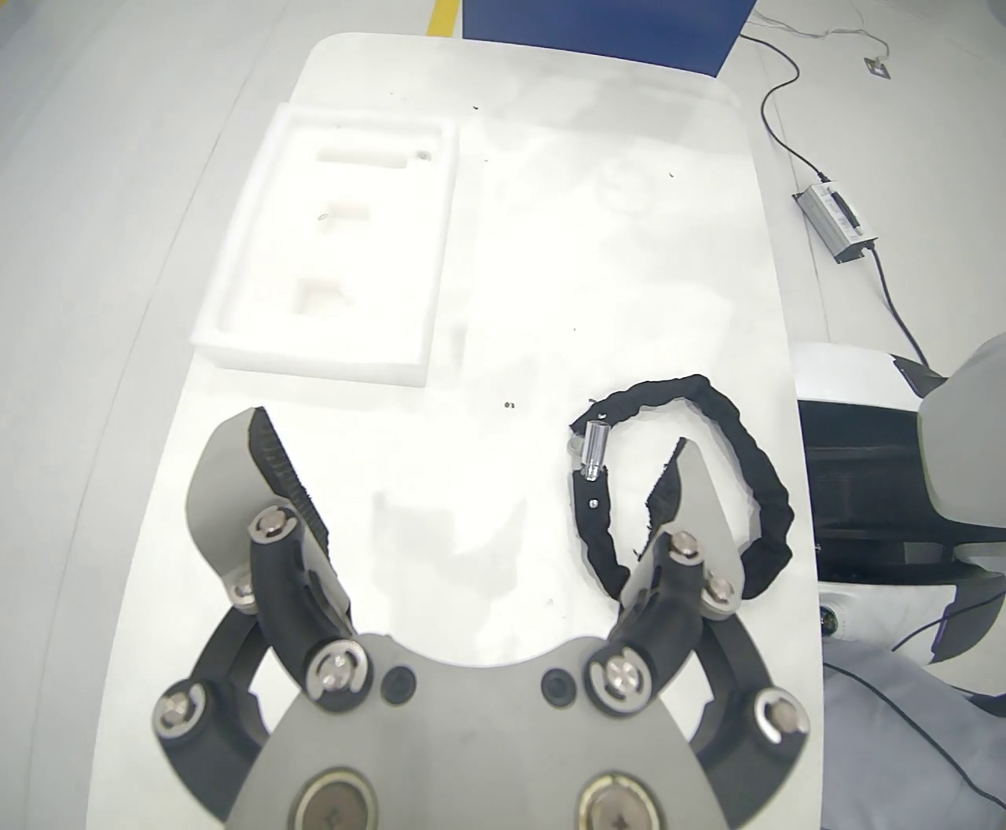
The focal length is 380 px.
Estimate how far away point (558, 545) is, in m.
0.317
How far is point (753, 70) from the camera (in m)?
1.444
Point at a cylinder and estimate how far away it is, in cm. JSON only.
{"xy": [592, 449], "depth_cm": 30.8}
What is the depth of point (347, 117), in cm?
39.4
